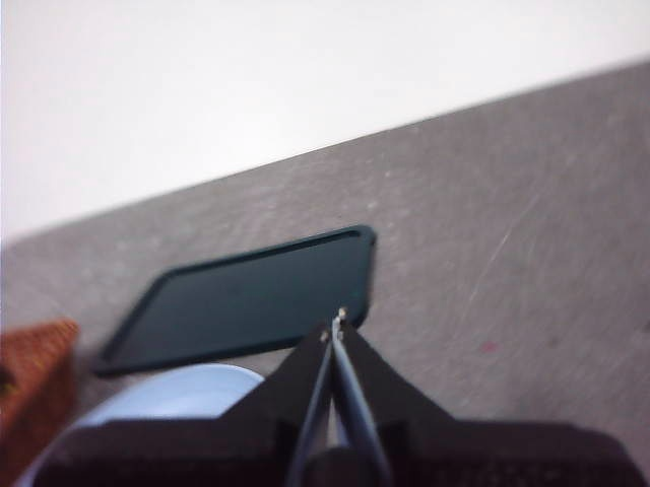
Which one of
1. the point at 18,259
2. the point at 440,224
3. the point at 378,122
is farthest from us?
the point at 18,259

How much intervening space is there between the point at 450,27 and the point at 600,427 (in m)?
0.609

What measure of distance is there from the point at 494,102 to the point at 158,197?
61.6 cm

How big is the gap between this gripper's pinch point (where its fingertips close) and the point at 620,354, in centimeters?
21.2

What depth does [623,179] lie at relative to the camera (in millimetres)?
404

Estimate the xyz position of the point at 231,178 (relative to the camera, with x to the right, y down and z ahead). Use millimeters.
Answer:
(-185, -117, 831)

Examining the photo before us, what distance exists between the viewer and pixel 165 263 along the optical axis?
1.941 ft

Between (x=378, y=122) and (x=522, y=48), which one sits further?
(x=378, y=122)

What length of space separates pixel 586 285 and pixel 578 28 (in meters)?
0.513

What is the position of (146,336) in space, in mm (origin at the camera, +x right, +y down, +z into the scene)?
(-177, 90, 438)

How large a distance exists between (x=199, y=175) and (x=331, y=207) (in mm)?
392

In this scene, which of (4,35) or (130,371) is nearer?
(130,371)

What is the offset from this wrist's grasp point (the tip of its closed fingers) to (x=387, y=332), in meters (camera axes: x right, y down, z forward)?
(0.039, 0.038, 0.217)

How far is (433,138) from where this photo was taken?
2.136ft

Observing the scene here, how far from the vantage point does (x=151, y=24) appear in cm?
73.1

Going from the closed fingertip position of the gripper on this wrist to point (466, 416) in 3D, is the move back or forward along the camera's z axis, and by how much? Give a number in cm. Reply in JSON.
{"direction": "forward", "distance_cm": 13.6}

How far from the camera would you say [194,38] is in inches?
28.83

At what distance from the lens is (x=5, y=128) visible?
86.0 cm

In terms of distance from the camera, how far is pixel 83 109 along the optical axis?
2.693ft

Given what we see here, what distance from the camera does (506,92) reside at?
0.713 metres

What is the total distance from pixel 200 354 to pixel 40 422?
0.123 m

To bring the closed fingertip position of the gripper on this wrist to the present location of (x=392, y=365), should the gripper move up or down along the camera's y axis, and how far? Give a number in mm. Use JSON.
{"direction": "down", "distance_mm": 54}

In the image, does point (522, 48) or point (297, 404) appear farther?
point (522, 48)

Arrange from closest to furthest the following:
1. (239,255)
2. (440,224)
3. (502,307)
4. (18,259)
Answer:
1. (502,307)
2. (440,224)
3. (239,255)
4. (18,259)

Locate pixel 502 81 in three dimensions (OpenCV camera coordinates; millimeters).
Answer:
(259, -247, 706)

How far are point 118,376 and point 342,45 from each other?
0.558 meters

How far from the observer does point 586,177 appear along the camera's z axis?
0.426m
